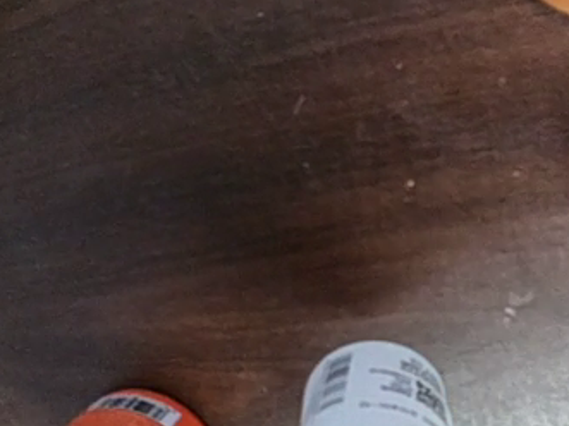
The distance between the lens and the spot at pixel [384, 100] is 16 centimetres.
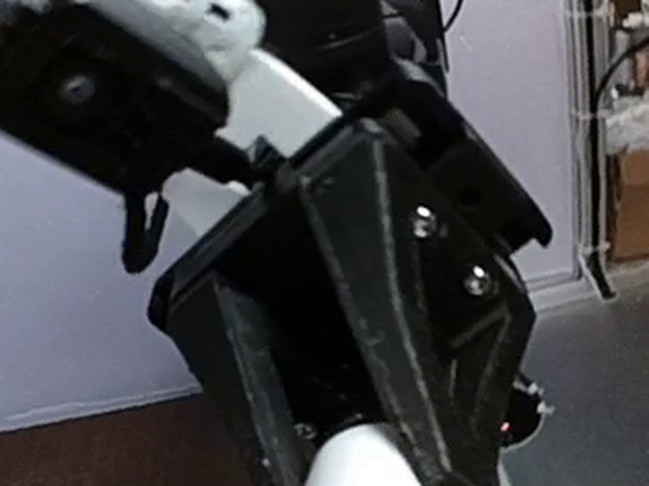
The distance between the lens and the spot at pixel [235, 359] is 15 centimetres.
